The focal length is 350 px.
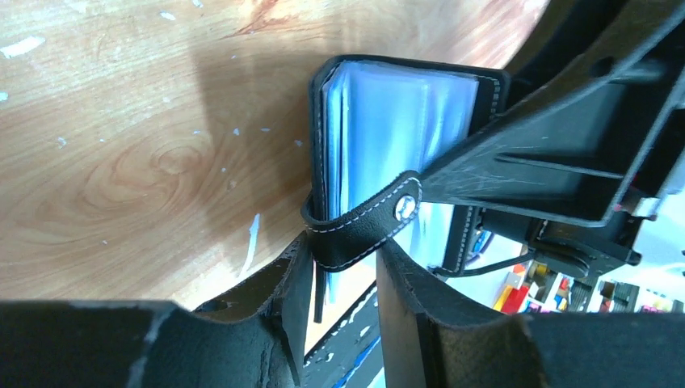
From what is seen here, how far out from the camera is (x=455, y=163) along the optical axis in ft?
0.466

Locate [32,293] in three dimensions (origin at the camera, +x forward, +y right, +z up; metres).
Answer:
(0.104, -0.095, -0.029)

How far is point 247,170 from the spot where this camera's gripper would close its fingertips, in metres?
0.051

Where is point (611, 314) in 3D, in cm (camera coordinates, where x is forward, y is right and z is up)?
(3.5, 2.6, -1.2)

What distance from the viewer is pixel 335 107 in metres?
0.132

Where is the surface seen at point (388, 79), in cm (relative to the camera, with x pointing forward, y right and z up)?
(13.5, 1.6, 4.6)

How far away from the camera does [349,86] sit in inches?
5.38

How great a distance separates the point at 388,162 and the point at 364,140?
0.045 feet

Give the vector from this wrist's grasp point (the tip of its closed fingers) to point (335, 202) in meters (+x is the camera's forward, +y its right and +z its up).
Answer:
(-0.008, -0.004, 0.015)

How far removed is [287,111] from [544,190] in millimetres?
118

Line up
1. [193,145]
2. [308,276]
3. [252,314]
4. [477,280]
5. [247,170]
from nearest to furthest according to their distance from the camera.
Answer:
[252,314], [308,276], [193,145], [247,170], [477,280]

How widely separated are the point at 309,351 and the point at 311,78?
0.179m

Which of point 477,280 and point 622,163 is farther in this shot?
point 477,280

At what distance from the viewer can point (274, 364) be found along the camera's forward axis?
0.179ft

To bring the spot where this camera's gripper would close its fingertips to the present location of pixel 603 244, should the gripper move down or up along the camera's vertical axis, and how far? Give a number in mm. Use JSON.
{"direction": "down", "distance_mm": 26}

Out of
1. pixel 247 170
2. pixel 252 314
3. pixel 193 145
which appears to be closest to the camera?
pixel 252 314

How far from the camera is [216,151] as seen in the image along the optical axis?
0.136 metres

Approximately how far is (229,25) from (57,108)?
2.36 inches

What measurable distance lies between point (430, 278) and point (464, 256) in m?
0.094

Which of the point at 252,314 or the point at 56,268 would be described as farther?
the point at 56,268

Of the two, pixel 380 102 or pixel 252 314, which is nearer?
pixel 252 314

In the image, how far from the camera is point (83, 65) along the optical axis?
0.096 meters

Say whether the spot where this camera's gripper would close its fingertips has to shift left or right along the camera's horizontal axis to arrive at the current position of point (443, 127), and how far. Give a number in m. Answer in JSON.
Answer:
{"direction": "right", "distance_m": 0.041}

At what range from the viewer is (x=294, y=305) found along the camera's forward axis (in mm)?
74

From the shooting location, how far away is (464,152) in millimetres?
140

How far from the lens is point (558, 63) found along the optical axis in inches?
5.99

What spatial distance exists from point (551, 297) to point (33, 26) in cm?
473.4
